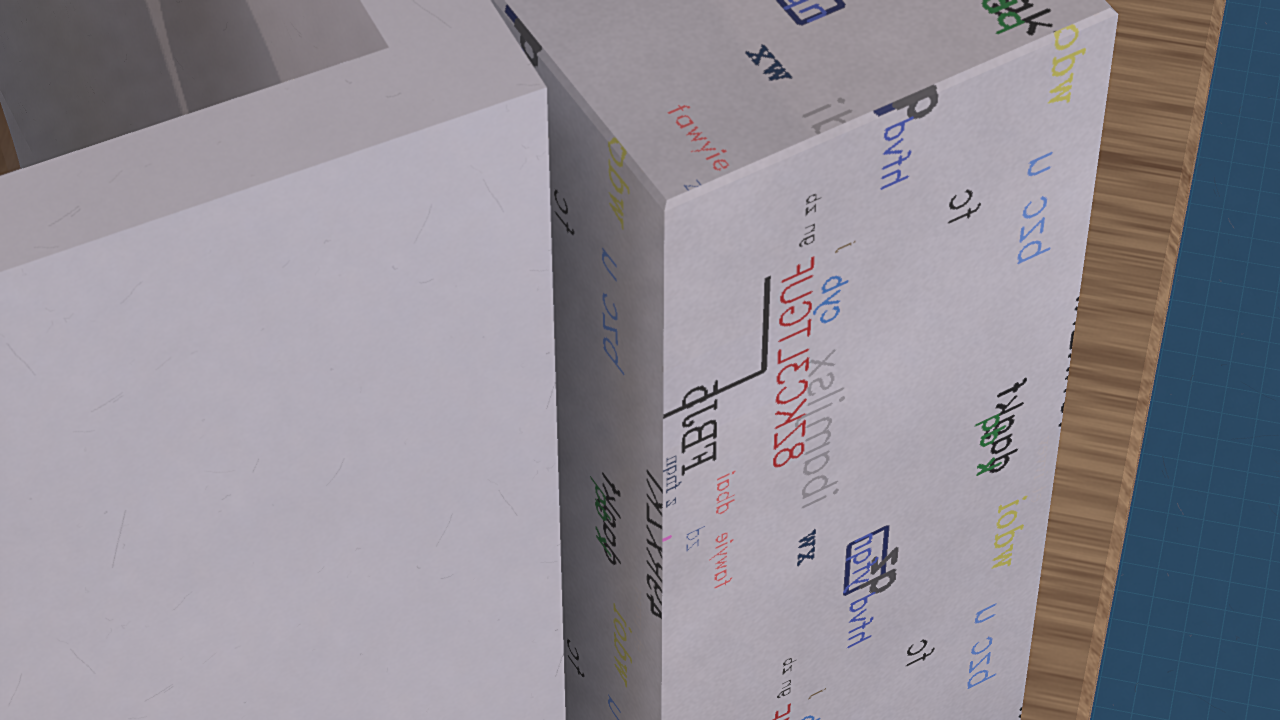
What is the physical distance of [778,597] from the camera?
0.502 meters

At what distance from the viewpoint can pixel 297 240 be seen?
415mm

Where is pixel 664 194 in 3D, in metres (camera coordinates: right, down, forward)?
(0.003, -0.020, 0.428)

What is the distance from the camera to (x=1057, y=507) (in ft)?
2.148

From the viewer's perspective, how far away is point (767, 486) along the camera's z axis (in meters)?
0.481

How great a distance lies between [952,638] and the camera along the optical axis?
537mm

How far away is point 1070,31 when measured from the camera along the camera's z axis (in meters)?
0.447

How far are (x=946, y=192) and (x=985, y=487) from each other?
69 millimetres

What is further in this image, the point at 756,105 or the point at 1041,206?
the point at 1041,206

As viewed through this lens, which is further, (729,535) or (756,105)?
(729,535)

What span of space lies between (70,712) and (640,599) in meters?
0.082

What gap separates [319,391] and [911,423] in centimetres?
9.3

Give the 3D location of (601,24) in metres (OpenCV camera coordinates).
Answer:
(-0.005, -0.042, 0.447)

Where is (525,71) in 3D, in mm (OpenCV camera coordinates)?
(-13, -34, 417)

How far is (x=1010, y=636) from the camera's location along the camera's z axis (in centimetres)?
54.6

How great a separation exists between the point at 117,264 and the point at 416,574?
8.3 centimetres

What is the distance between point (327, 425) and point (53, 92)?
0.772 ft

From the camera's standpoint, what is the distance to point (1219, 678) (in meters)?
1.410

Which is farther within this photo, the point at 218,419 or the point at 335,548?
the point at 335,548

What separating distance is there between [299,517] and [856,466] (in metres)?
0.082

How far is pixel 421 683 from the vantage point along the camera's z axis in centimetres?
49.1
